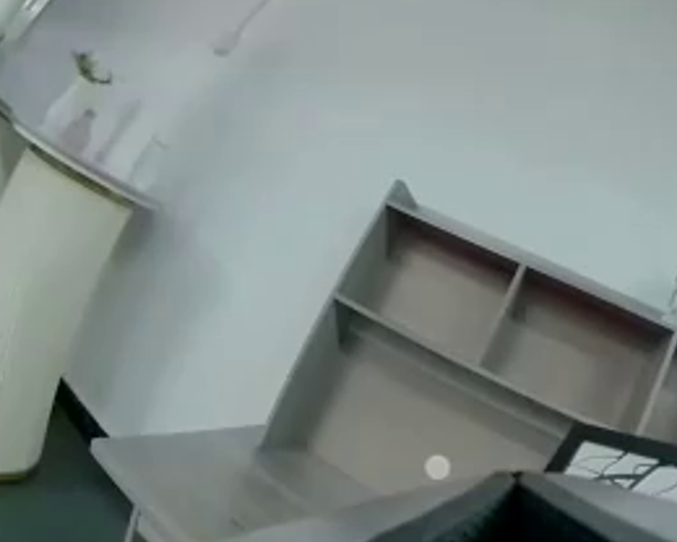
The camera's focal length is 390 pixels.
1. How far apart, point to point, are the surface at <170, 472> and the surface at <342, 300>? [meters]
0.412 meters
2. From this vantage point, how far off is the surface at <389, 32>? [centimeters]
113.0 centimeters
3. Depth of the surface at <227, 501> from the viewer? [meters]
0.562 meters
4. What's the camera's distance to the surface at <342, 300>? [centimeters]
78.5 centimeters
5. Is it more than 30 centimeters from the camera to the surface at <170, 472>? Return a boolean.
true
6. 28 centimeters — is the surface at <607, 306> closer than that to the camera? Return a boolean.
false
